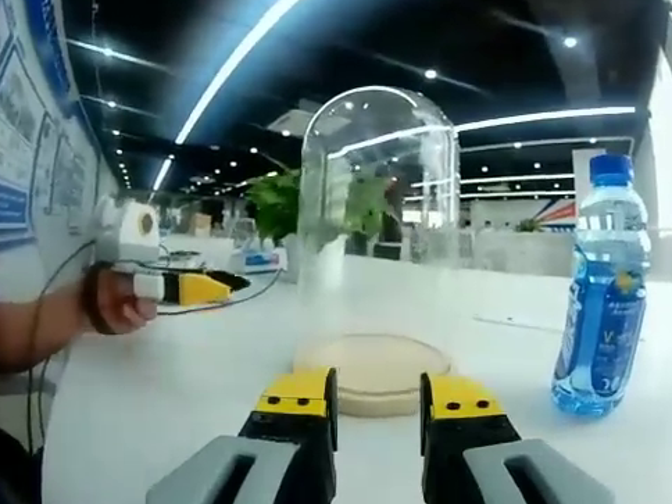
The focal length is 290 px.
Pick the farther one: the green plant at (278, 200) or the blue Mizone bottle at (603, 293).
The green plant
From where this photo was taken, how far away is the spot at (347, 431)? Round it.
Around 19cm
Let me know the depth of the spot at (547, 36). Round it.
Around 167cm
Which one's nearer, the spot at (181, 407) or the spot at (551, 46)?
The spot at (181, 407)
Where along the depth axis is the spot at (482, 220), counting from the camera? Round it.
Around 461cm
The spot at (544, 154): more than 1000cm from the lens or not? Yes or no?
No
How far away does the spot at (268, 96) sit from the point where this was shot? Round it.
Around 352cm
